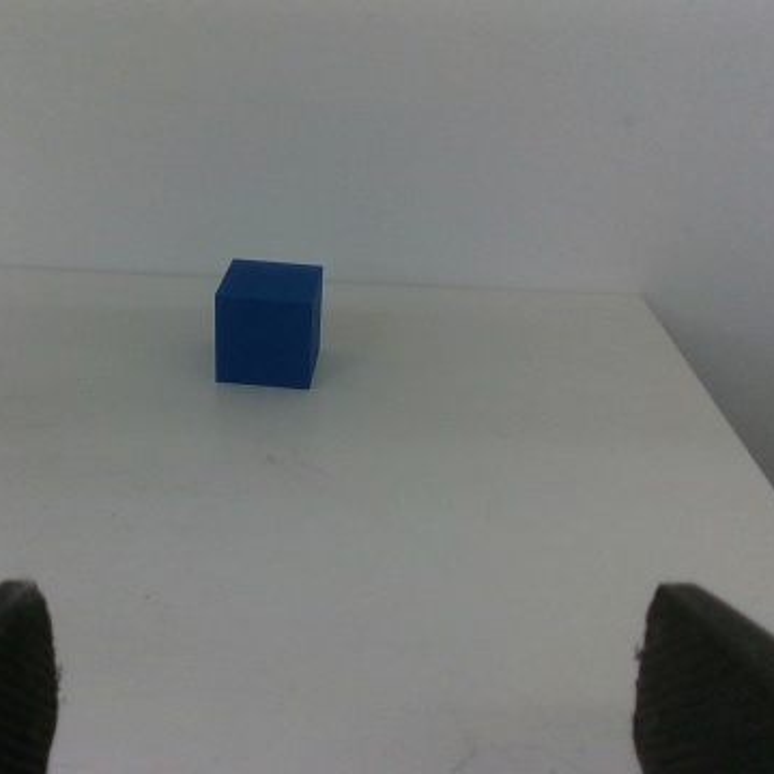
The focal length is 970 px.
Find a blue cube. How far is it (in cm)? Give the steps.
Position in the image: (269, 291)
Edges: (262, 383), (272, 263)
Size in the image = √((272 - 262)² + (383 - 263)²) = 120 px
True size ≈ 6.5 cm
Depth = focal length · true size / size in the image = 970 · 6.5 / 120 = 52.5 cm
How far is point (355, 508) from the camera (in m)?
0.421
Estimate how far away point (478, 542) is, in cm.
40.2
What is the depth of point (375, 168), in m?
0.607
